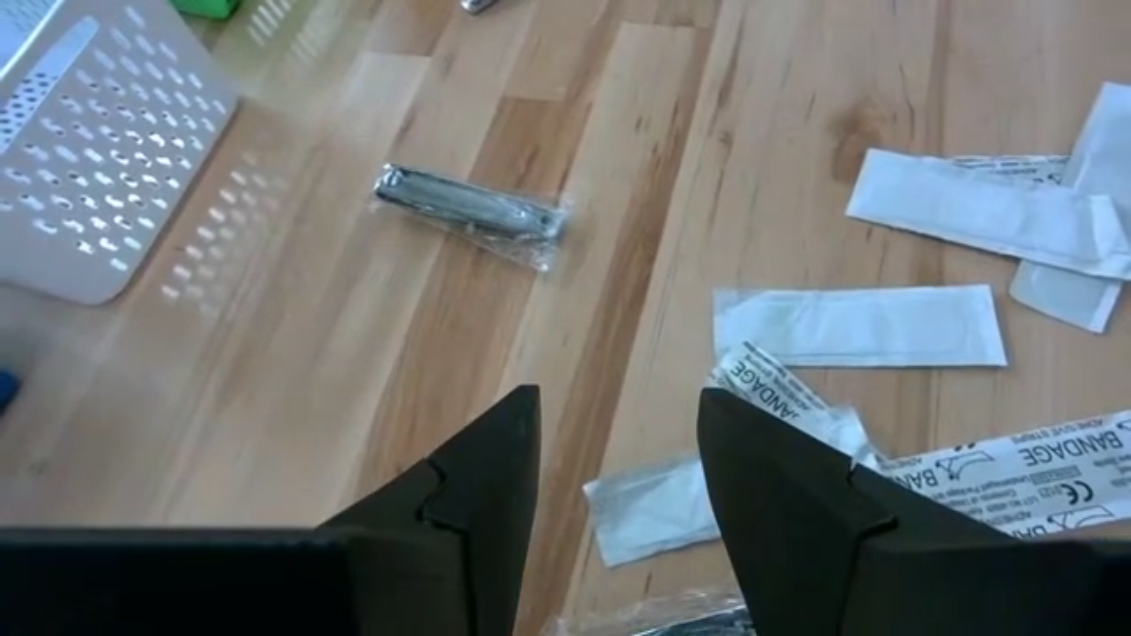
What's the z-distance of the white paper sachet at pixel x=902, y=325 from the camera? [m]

That's 0.19m.

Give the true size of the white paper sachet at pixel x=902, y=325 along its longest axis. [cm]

I'd guess 9cm.

